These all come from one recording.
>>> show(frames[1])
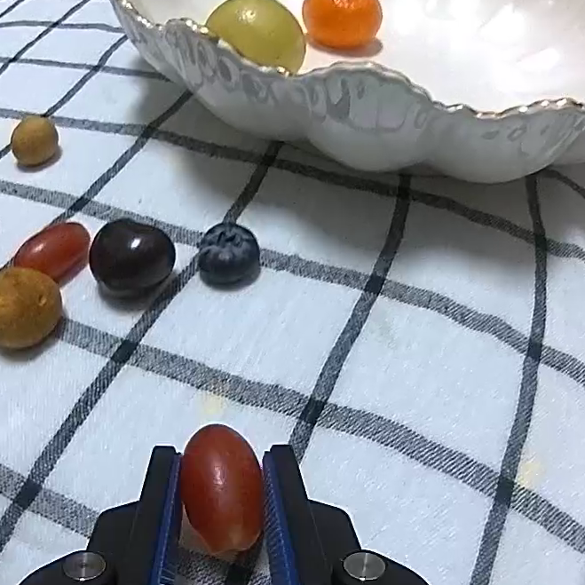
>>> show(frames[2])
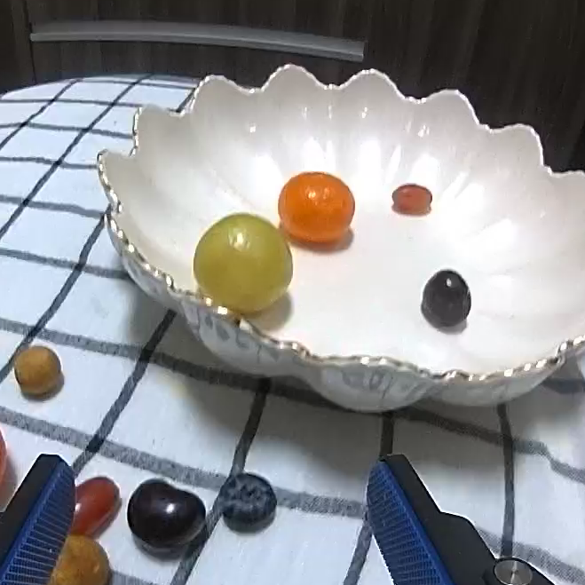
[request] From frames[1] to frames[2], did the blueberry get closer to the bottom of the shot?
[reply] Yes
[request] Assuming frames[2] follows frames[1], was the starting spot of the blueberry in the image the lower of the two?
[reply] No
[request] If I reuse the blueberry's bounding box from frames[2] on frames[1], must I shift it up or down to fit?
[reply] Up
